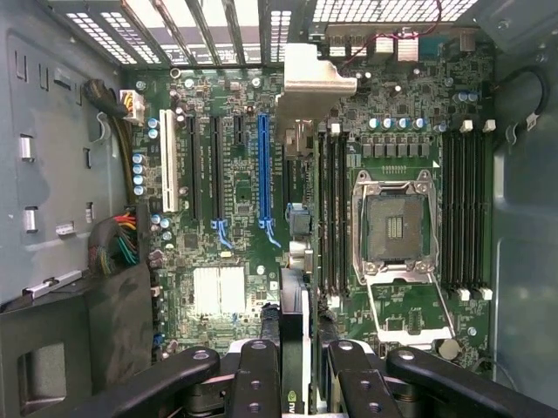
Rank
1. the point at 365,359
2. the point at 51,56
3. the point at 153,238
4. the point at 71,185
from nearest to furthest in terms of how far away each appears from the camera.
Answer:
1. the point at 365,359
2. the point at 51,56
3. the point at 71,185
4. the point at 153,238

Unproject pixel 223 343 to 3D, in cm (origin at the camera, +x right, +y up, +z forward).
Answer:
(-5.0, -11.9, 31.2)

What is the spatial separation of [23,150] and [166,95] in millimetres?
142

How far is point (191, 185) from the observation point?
301 mm

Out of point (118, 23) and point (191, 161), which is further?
point (191, 161)

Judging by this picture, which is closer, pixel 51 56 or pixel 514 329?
pixel 51 56

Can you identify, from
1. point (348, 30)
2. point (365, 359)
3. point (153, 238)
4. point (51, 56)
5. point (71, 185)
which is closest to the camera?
point (365, 359)

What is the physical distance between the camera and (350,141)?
303 mm

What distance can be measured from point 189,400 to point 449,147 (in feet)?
0.97

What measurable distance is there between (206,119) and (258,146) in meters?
0.05

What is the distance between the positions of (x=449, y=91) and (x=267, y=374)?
0.30m

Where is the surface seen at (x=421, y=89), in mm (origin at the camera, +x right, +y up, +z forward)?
(127, 110, 302)

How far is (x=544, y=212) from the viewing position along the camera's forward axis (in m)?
0.25

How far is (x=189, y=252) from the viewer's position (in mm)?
306

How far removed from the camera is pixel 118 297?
0.744 feet

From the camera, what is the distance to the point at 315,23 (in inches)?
10.30

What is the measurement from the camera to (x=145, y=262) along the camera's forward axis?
27.7 cm

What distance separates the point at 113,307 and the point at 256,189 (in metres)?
0.15

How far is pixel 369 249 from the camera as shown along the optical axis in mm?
308

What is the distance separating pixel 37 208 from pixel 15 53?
0.266 ft

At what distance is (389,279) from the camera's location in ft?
0.98

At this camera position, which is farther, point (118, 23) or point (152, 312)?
point (152, 312)

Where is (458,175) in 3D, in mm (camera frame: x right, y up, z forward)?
(160, 34, 304)
